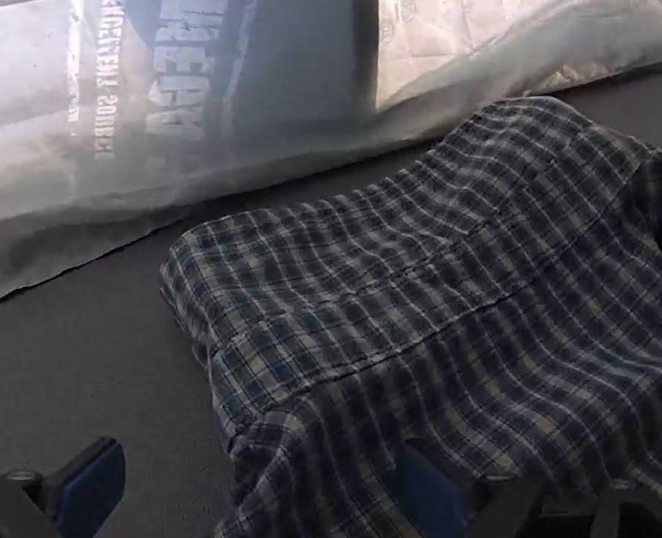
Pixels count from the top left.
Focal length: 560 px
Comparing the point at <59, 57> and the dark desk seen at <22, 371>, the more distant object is the dark desk seen at <22, 371>.
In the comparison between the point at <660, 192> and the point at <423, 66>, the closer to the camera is the point at <660, 192>.
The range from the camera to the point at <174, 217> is 25 cm.
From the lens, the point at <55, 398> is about 22 cm away.
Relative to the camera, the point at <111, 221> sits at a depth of 24 cm.
